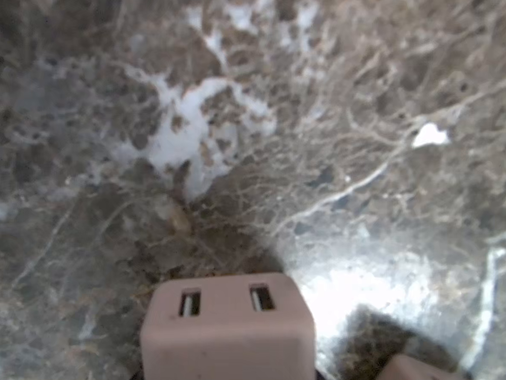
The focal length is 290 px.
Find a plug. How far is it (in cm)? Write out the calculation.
Position in the image: (227, 331)
Edge pixels: (145, 378), (314, 377)
Size in the image = √((314 − 145)² + (378 − 377)²) = 169 px
Actual size ≈ 3.9 cm
Depth = focal length × actual size / size in the image = 290 × 3.9 / 169 = 6.7 cm
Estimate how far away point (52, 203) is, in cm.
7.6
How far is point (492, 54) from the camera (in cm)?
6.9
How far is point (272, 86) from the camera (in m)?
0.070
